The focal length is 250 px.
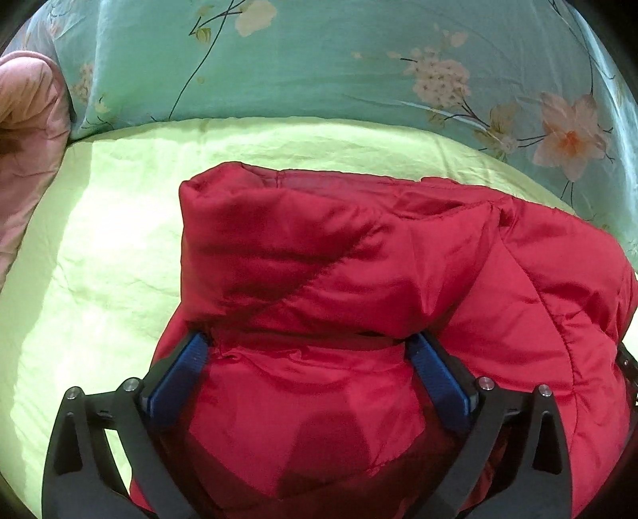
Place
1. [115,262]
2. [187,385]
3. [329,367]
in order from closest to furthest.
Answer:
[187,385]
[329,367]
[115,262]

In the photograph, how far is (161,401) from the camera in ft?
0.207

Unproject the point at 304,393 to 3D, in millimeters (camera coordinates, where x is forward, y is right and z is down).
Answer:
(98, -2, 59)

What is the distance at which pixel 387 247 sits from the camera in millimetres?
87

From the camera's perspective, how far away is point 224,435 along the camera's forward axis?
0.082 meters

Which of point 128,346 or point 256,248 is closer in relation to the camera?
point 256,248

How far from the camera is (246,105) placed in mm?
174

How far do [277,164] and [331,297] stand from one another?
4.76 inches

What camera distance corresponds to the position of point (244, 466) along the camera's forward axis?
0.075 m

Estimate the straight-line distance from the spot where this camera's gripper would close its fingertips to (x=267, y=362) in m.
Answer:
0.033

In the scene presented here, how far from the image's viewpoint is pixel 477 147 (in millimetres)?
159

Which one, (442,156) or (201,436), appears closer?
(201,436)

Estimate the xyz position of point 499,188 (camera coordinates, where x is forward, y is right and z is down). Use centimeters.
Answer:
(15.7, 16.6, -6.2)

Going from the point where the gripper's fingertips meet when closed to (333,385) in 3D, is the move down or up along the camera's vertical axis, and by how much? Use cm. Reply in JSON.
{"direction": "down", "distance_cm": 2.1}

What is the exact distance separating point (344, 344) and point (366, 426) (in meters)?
0.040

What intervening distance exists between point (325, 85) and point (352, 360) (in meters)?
0.184

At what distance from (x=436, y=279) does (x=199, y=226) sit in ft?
0.300

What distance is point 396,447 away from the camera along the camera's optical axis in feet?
0.264

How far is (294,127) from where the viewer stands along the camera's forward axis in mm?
172

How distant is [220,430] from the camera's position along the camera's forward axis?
84 mm

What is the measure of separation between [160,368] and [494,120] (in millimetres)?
269

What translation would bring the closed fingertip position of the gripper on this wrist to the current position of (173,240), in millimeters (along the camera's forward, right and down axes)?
(18, -91, -48)

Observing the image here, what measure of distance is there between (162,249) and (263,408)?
0.119m

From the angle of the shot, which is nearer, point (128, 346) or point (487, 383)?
point (487, 383)

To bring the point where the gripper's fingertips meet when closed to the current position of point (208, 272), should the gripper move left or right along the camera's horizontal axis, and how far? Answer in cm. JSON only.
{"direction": "left", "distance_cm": 3.8}

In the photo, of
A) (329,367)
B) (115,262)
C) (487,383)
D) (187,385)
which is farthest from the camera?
(115,262)

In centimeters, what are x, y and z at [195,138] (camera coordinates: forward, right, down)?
(18.0, -9.9, -10.7)
